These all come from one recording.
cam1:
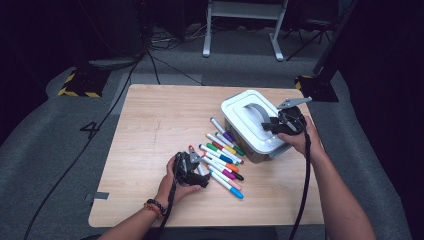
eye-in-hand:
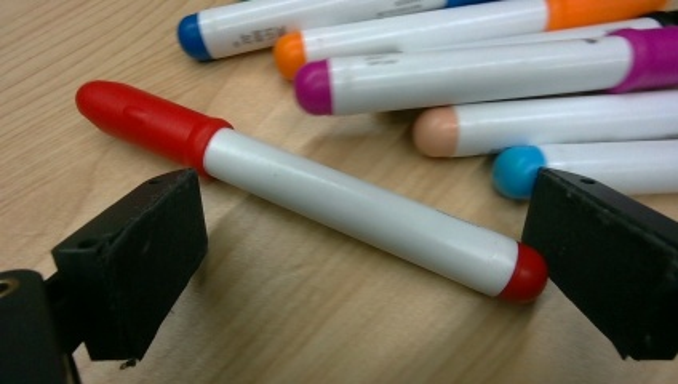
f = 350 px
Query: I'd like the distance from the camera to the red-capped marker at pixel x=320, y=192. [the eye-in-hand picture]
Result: It's 8.7 cm away.
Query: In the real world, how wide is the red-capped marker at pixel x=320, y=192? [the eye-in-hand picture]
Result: My estimate is 1.3 cm.
